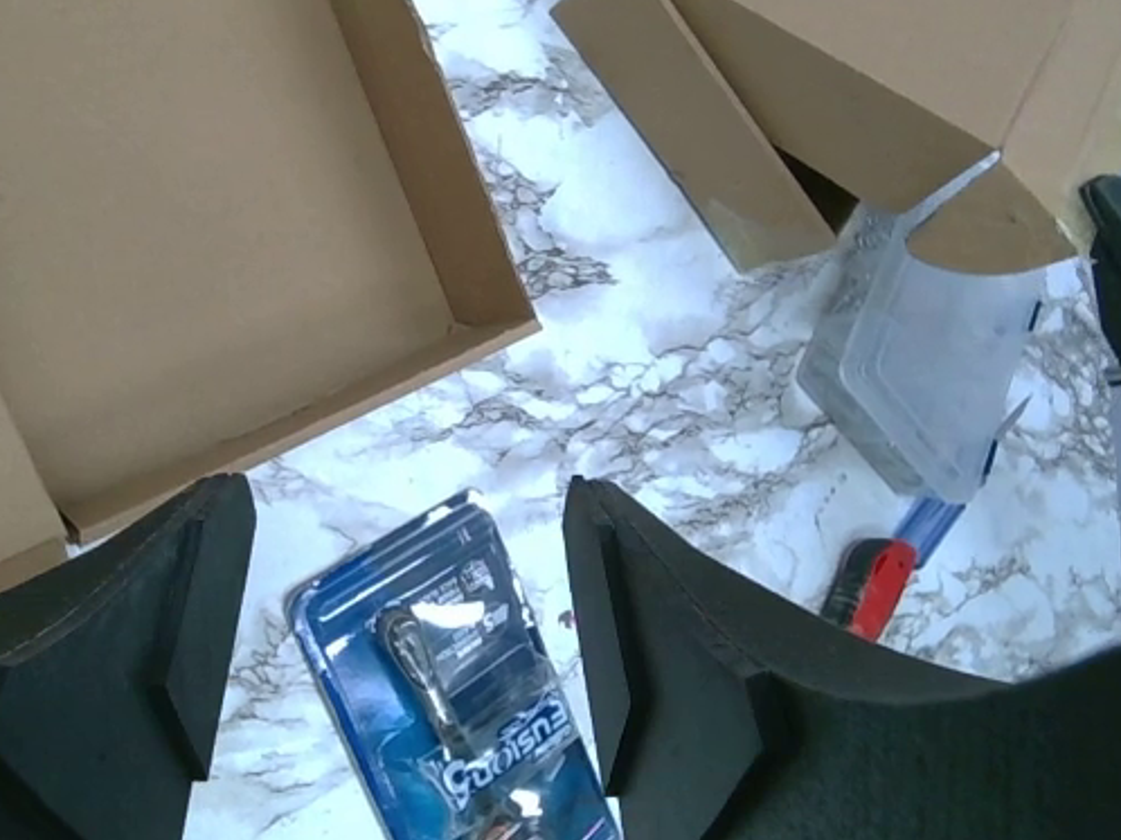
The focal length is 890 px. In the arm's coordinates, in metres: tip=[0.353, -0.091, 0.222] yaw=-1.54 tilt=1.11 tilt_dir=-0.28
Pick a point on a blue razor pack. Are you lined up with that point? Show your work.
Blue razor pack: pixel (417, 633)
Going straight down, the gripper lands at: (134, 508)
Gap right in the image ≈ 0.117 m
Gap up in the image ≈ -0.053 m
Image right, in the arm's axes = (cos(yaw), sin(yaw)) = (cos(-1.54), sin(-1.54)) = (0.031, -1.000)
Image up, in the arm's axes = (-sin(yaw), cos(yaw)) = (1.000, 0.031)
Move = gap right * image right + gap up * image up = 0.117 * (0.031, -1.000) + (-0.053) * (1.000, 0.031) = (-0.049, -0.119) m
New position = tip + move = (0.353, -0.091) + (-0.049, -0.119) = (0.304, -0.210) m
Distance to move = sqrt((-0.049)^2 + (-0.119)^2) = 0.129 m
Lined up (within 0.02 m)? 0.129 >= 0.02, so no
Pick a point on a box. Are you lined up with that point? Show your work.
Box: pixel (840, 16)
Going straight down, the gripper lands at: (134, 508)
Gap right in the image ≈ 0.271 m
Gap up in the image ≈ 0.218 m
Image right, in the arm's axes = (cos(yaw), sin(yaw)) = (cos(-1.54), sin(-1.54)) = (0.031, -1.000)
Image up, in the arm's axes = (-sin(yaw), cos(yaw)) = (1.000, 0.031)
Move = gap right * image right + gap up * image up = 0.271 * (0.031, -1.000) + 0.218 * (1.000, 0.031) = (0.226, -0.264) m
New position = tip + move = (0.353, -0.091) + (0.226, -0.264) = (0.579, -0.355) m
Distance to move = sqrt(0.226^2 + (-0.264)^2) = 0.348 m
Lined up (within 0.02 m)? 0.348 >= 0.02, so no
